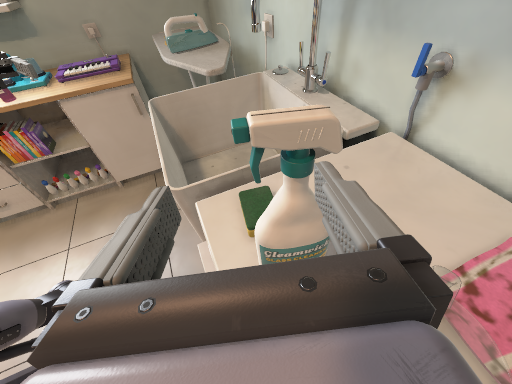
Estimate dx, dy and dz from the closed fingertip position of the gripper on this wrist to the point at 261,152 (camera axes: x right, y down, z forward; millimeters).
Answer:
(13, -35, 47)

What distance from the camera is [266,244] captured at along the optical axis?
287 millimetres

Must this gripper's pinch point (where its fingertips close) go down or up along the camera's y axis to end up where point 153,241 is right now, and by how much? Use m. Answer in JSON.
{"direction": "down", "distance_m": 0.026}

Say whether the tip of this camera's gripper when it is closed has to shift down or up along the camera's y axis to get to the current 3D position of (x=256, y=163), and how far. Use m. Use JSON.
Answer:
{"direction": "up", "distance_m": 0.026}

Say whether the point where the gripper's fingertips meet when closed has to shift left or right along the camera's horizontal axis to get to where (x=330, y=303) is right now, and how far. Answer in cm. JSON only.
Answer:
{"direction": "right", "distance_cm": 2.6}

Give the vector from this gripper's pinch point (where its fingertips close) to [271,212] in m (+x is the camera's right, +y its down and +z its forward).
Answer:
(0.026, 0.024, 0.113)

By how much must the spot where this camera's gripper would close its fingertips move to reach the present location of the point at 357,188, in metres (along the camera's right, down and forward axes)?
(0.058, -0.002, -0.043)

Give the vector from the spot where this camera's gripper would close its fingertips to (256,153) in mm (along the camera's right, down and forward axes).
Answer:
(8, -34, 47)

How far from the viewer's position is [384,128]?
0.65 metres

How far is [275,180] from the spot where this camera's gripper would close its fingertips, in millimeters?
368

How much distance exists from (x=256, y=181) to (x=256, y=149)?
0.04 meters

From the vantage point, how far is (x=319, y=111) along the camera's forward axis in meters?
0.18

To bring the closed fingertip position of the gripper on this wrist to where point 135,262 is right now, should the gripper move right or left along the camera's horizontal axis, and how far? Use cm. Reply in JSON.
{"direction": "left", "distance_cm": 4.4}

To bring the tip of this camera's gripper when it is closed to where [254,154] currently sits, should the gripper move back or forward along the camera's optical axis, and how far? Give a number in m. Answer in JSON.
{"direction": "forward", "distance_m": 0.048}

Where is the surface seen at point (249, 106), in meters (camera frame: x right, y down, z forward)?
(-0.030, -0.394, 1.041)

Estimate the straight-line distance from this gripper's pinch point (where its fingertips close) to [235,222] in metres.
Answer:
0.30

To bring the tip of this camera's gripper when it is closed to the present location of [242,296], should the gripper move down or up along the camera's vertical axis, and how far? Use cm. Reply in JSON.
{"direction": "down", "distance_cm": 2.7}

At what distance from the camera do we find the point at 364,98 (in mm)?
676
